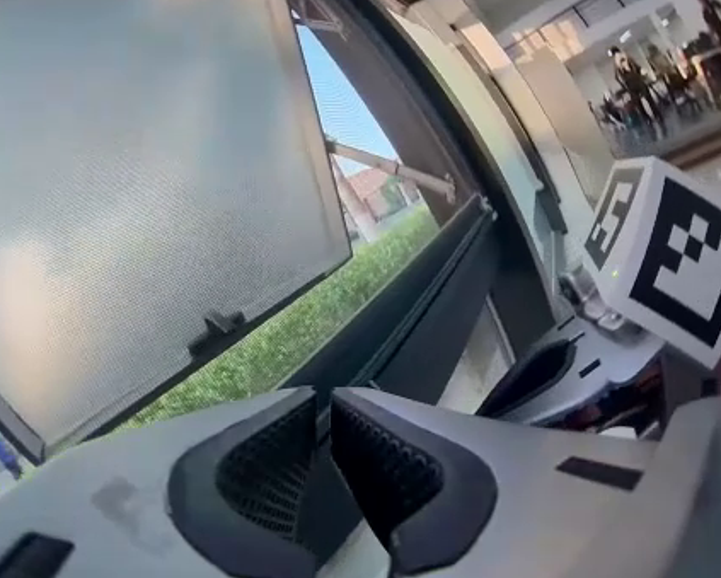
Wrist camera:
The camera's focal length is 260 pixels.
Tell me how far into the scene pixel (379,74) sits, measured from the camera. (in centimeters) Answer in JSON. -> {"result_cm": 40.2}
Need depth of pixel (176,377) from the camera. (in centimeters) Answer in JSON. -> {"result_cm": 36.0}
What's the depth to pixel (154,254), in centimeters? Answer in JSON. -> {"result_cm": 34.0}
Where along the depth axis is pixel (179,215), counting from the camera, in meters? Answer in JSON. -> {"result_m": 0.364}
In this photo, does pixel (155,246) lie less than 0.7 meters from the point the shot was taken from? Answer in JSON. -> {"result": true}
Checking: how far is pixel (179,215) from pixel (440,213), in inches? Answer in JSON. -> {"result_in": 19.7}
